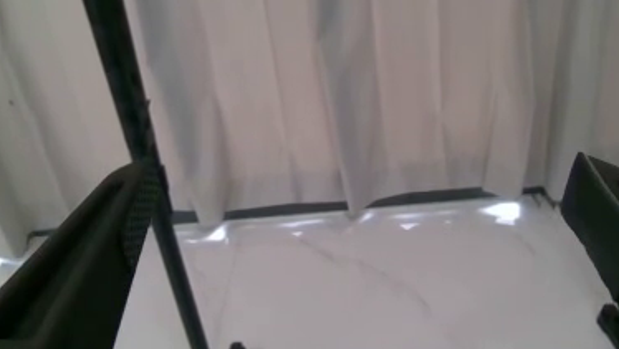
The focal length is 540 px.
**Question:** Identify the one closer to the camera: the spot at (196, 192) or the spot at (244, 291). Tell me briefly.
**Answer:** The spot at (244, 291), I think.

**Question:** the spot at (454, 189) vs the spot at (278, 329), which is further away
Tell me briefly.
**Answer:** The spot at (454, 189) is farther.

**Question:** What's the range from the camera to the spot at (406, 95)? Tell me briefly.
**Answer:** 1.37 m from the camera.

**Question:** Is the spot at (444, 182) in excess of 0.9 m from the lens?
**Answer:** yep

